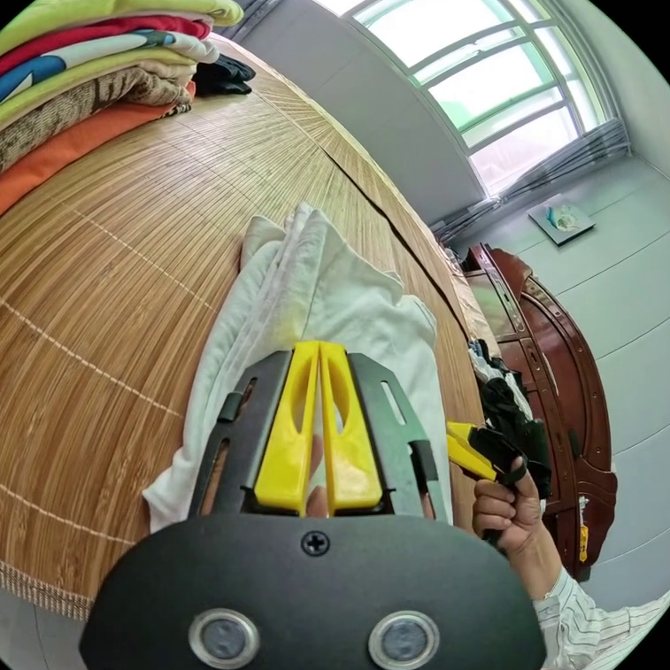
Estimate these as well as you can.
front-most of pixel [114, 368], pixel [174, 163]	Pixel [114, 368].
spatial distance pixel [109, 286] to pixel [174, 163]	11.2 inches.
camera depth of pixel [492, 204]	143.7 inches.
more distant: pixel [189, 328] or pixel [421, 217]	Pixel [421, 217].
camera-nearest of pixel [109, 286] and pixel [209, 325]	Pixel [109, 286].
distance between pixel [209, 325] and pixel [492, 204]	199.6 inches.
